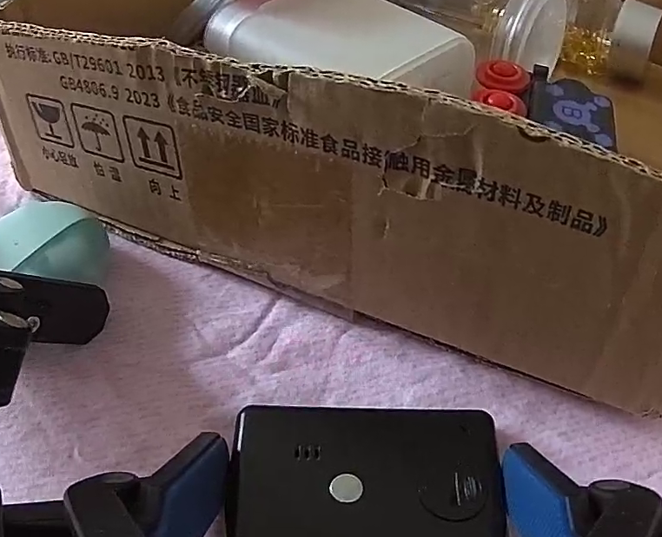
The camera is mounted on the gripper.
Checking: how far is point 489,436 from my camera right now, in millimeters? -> 142 millimeters
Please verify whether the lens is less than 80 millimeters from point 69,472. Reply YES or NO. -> NO
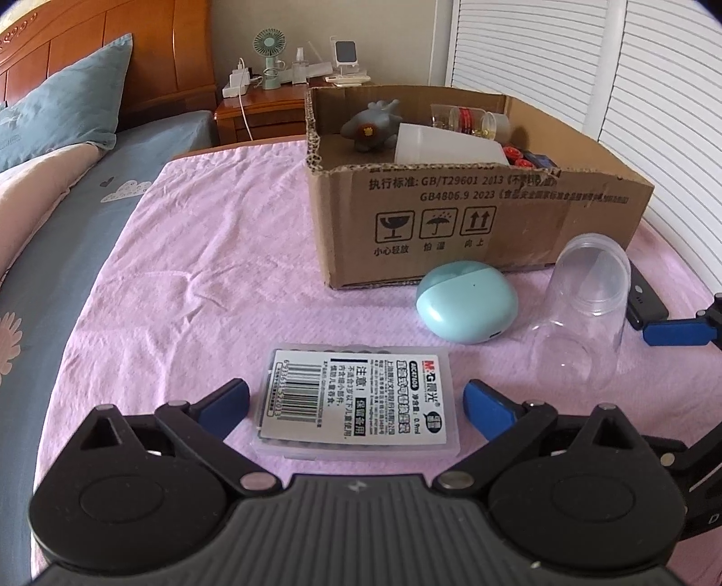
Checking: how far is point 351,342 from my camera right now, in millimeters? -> 173 millimeters
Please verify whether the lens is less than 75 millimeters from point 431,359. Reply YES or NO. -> NO
